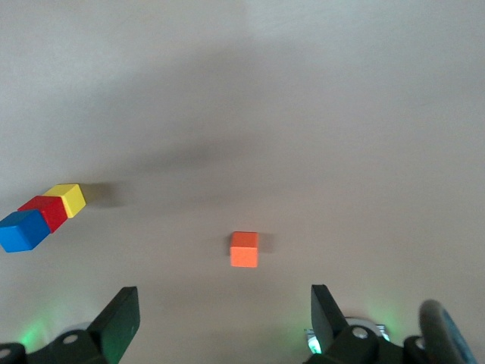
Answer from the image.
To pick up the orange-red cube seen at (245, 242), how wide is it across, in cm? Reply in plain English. That'd be about 5.2 centimeters.
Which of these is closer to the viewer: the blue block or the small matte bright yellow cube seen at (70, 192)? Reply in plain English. The blue block, it seems.
